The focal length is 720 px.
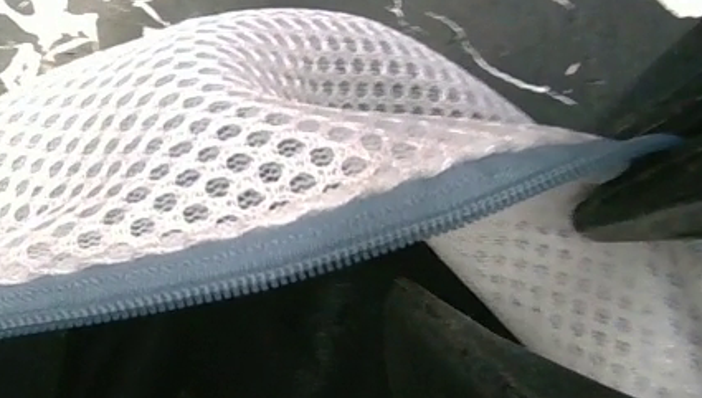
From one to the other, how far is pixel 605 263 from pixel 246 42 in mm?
73

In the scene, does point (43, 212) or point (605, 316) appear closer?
point (43, 212)

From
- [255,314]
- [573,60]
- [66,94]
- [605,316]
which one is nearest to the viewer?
[66,94]

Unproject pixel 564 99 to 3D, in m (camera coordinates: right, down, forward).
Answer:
(0.063, -0.030, 0.230)

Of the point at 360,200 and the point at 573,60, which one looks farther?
the point at 573,60

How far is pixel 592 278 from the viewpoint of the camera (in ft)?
0.437

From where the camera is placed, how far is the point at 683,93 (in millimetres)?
102

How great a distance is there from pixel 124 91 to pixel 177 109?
0.012m

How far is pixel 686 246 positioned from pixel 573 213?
0.062 ft

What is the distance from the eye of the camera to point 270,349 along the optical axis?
184mm

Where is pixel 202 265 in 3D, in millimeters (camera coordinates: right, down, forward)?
(-18, 8, 85)

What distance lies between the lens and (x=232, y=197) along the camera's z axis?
3.59 inches

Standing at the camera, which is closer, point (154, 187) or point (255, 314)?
point (154, 187)

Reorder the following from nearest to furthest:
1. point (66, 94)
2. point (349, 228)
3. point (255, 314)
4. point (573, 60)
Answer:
1. point (349, 228)
2. point (66, 94)
3. point (255, 314)
4. point (573, 60)

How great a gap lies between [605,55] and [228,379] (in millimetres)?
152

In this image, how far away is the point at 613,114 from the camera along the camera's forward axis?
0.383ft

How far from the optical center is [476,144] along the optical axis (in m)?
0.099

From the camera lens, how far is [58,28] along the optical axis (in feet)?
0.580

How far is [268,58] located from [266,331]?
0.085 metres

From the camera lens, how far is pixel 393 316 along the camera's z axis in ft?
0.471

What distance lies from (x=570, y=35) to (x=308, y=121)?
15.7 cm

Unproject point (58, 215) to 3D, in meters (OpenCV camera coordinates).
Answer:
(-0.041, 0.002, 0.094)

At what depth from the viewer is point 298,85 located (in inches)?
4.94
